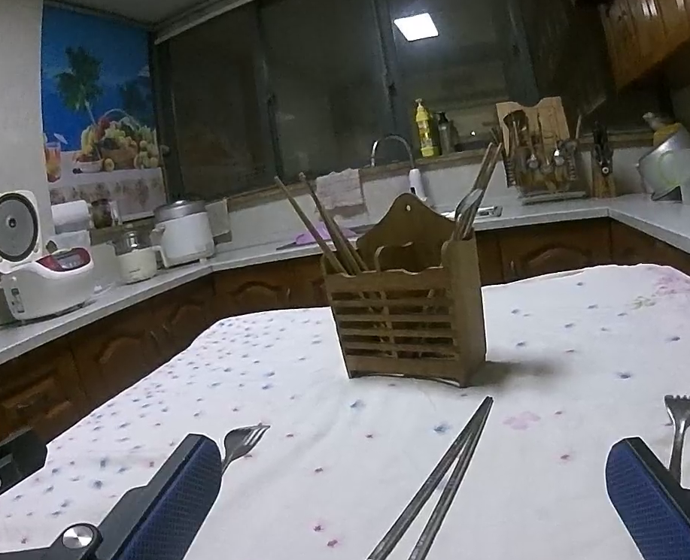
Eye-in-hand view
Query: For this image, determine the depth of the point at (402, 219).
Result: 0.49 metres
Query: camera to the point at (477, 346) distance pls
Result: 0.45 metres
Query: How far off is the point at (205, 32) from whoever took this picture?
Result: 2.35 metres
